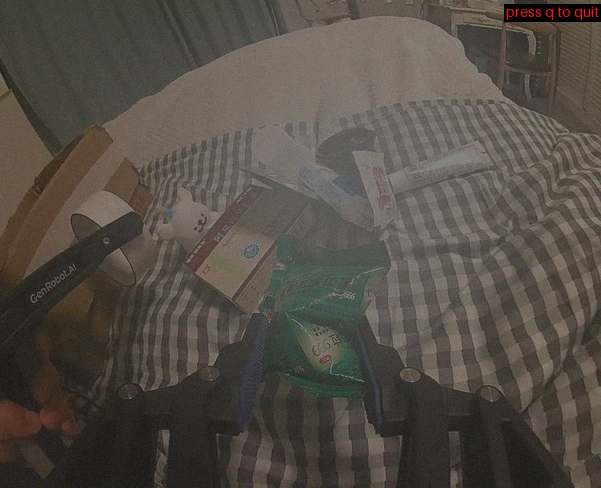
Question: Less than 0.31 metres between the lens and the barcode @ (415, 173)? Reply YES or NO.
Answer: YES.

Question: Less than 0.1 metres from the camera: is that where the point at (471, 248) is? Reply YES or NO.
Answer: NO.

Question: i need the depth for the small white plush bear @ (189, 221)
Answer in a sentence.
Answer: The distance from the camera to the small white plush bear @ (189, 221) comes out to 0.235 metres.

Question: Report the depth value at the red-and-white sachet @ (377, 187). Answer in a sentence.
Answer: The depth of the red-and-white sachet @ (377, 187) is 0.201 metres.

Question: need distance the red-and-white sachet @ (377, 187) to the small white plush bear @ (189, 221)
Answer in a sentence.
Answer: In the real scene, the red-and-white sachet @ (377, 187) and the small white plush bear @ (189, 221) are separated by 0.164 metres, point to point.

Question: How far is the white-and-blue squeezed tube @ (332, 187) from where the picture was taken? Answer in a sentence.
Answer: The distance from the camera to the white-and-blue squeezed tube @ (332, 187) comes out to 0.207 metres.

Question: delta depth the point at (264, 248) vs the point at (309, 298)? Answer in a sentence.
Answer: Relative to the point at (309, 298), the point at (264, 248) is further back by 0.101 metres.

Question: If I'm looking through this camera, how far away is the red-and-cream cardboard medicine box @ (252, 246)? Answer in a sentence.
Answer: From where the picture was taken, the red-and-cream cardboard medicine box @ (252, 246) is about 0.214 metres away.

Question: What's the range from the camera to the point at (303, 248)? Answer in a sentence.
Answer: Looking through the camera, the point at (303, 248) is about 0.132 metres away.

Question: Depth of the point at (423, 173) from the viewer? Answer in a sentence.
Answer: The distance from the camera to the point at (423, 173) is 0.231 metres.

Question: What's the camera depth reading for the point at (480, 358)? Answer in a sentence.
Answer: The point at (480, 358) has a depth from the camera of 0.128 metres.

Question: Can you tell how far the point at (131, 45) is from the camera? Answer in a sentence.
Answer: The camera sees the point at (131, 45) at a depth of 1.210 metres.

